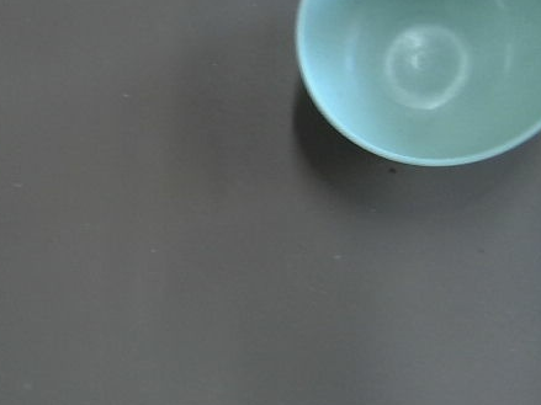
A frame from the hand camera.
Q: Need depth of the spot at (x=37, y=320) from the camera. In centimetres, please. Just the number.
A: 35.2
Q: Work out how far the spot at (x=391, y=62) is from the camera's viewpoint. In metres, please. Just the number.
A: 0.322
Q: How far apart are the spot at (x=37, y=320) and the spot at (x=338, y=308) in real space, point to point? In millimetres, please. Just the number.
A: 187
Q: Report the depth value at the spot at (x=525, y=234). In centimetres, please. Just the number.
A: 31.7
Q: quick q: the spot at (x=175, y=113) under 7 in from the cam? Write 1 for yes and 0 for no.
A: 0
